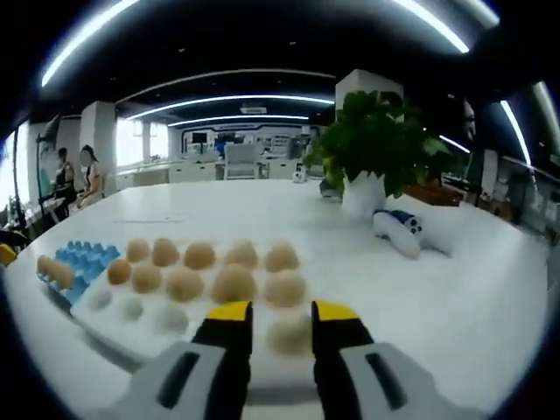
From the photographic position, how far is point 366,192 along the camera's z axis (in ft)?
1.37

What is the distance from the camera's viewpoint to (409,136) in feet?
1.00

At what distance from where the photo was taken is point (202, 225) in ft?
1.28

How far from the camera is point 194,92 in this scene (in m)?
3.50

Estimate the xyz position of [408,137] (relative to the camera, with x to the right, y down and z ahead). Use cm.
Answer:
(27.4, -17.2, 30.5)

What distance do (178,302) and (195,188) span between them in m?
0.74

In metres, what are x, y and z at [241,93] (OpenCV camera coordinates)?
(-1.047, -3.192, 3.896)

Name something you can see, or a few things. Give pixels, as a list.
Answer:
- white tray (105,337)

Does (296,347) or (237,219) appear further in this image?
(237,219)

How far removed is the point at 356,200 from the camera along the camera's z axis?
0.45 meters

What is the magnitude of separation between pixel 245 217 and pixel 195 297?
1.000 ft

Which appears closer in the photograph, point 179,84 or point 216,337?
point 216,337

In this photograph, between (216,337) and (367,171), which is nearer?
(216,337)

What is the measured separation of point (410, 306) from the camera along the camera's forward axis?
0.550 feet

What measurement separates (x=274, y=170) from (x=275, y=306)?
251.0 centimetres

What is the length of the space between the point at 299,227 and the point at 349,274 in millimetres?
174

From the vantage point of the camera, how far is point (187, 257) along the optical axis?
7.84 inches

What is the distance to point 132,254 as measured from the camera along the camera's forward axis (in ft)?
0.62
